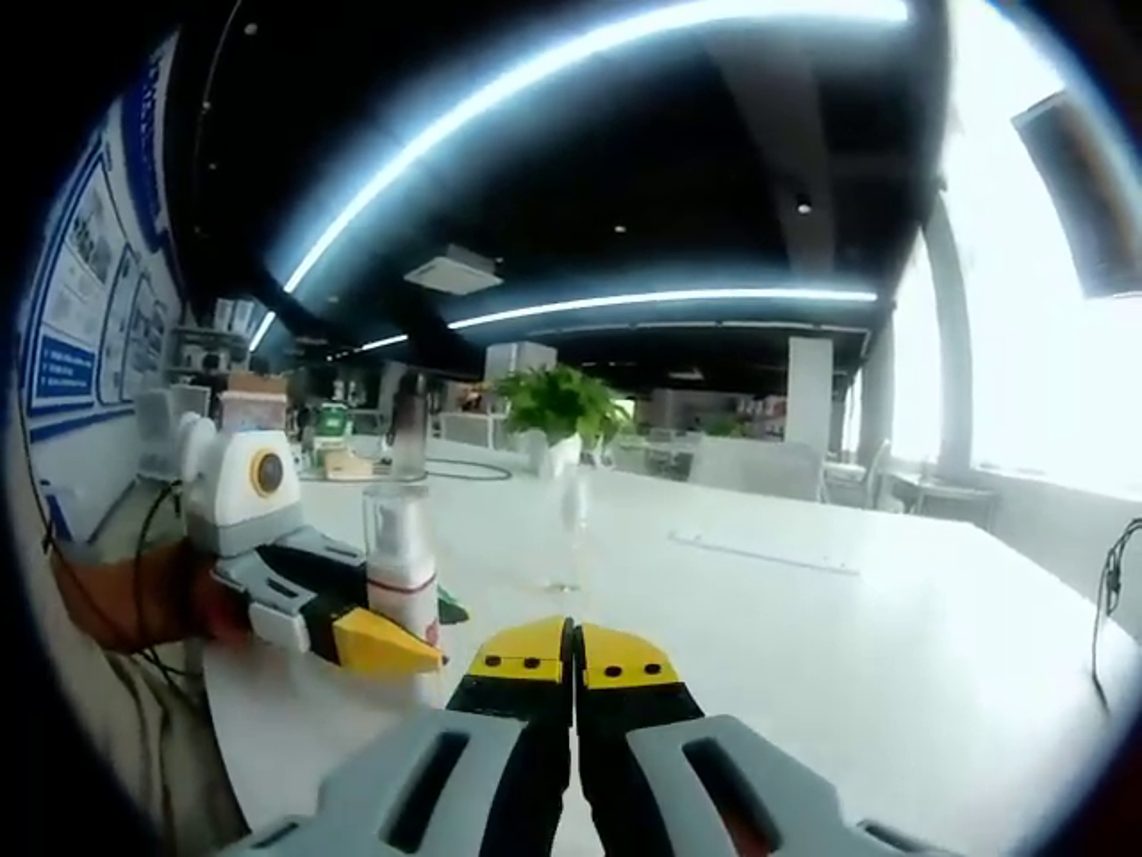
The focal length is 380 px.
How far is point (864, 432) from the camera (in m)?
3.96
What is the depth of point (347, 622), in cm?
12.4
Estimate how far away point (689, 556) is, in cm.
47.0
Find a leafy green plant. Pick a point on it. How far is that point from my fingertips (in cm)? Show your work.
Where the fingertips would meet: at (617, 595), depth ≈ 12.8 cm
Leafy green plant: at (557, 400), depth ≈ 95.8 cm
Ahead = object depth - fingertip depth = 95.8 - 12.8 = 83.0 cm
Right of the fingertips ≈ -8.3 cm
Down from the fingertips ≈ -15.6 cm
Total distance = √(ahead² + right² + down²) = √(83.0² + (-8.3)² + (-15.6)²) = 84.9 cm
